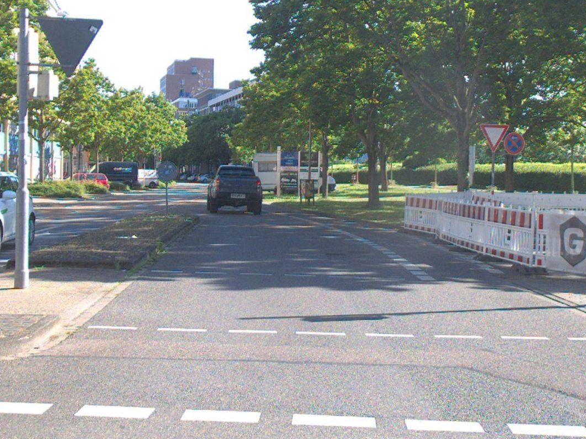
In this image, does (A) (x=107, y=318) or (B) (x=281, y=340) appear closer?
(B) (x=281, y=340)

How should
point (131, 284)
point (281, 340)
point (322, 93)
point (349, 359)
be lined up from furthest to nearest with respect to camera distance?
point (322, 93), point (131, 284), point (281, 340), point (349, 359)

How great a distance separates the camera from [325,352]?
7.73m

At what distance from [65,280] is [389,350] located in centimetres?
574

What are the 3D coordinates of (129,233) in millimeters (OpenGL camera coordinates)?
(-3494, -271, -19167)

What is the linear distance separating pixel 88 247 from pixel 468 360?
9204mm

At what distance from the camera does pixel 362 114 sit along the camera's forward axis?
3964 centimetres

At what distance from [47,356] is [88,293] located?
3.81 m

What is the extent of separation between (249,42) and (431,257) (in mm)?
24240

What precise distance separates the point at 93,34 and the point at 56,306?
3.57 meters

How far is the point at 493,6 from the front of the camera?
26.3 m

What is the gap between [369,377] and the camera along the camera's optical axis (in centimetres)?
683

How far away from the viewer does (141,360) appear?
23.8 feet

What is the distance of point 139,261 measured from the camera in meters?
14.3

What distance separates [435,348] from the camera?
26.5 feet

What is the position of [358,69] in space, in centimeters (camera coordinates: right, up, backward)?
(273, 591, -3674)

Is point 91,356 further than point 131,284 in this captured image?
No

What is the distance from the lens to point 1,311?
9.30 m

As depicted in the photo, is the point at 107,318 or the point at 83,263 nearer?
the point at 107,318

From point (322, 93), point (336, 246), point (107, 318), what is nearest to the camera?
point (107, 318)

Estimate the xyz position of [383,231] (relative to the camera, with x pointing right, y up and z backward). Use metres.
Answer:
(2.54, -0.32, -25.00)

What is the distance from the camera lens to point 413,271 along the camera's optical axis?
14.8 metres

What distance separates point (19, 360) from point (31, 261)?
690 cm
